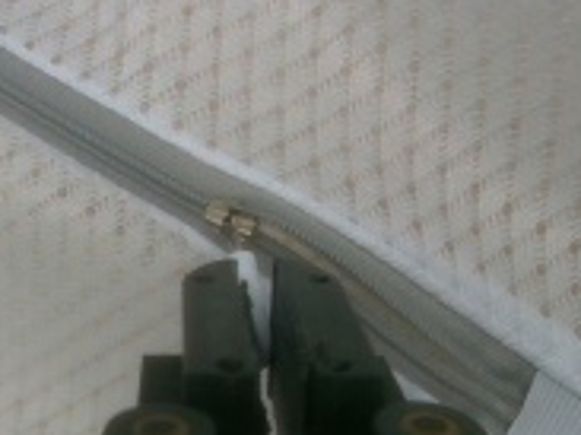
As the crow flies, the surface at [328, 236] to the surface at [360, 112] is 3 cm.
The picture puts the surface at [141, 185] at a depth of 15 cm.
From the surface at [293, 7] to the surface at [1, 182] it is 8 cm.
